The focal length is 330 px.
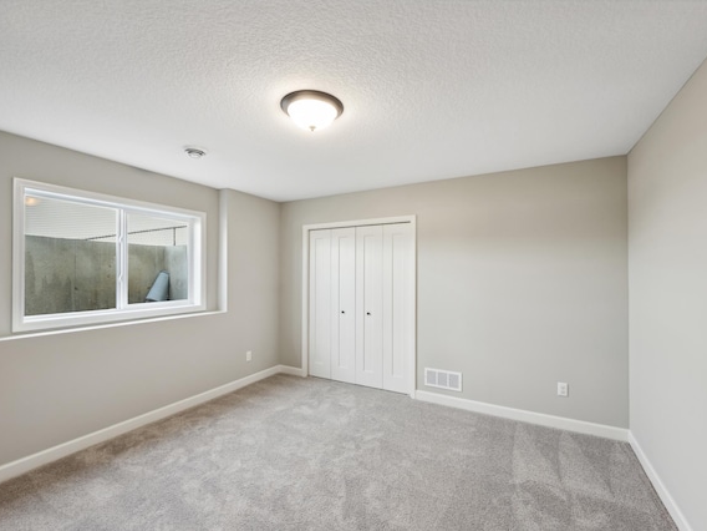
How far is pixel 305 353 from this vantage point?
4.64 m

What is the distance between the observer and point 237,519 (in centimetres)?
196

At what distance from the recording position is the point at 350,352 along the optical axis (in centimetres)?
433

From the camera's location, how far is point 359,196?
14.0 ft

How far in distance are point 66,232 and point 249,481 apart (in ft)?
8.42

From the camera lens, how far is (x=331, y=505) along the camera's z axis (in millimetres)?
2075

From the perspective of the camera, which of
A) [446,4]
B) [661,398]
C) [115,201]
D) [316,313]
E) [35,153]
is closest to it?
[446,4]

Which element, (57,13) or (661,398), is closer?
(57,13)

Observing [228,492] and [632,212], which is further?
[632,212]

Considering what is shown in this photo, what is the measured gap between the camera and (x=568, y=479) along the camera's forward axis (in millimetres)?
2319

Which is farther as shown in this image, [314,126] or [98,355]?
[98,355]

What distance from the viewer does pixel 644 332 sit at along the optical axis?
2.49m

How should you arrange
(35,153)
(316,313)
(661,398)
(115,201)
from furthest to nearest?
(316,313), (115,201), (35,153), (661,398)

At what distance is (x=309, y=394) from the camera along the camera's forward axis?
3928 millimetres

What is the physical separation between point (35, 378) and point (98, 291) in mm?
861

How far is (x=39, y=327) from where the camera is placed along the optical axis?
8.63 ft

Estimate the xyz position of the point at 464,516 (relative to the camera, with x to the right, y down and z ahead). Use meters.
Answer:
(0.66, 1.49, 1.99)

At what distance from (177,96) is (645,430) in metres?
3.90

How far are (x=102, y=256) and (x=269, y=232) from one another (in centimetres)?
200

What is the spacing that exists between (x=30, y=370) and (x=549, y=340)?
4283mm

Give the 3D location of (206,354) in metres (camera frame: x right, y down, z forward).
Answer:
(-1.67, 1.01, 3.81)

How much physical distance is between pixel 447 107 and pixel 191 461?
3.11 m

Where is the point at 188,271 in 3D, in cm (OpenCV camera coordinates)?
(-193, 7, 394)
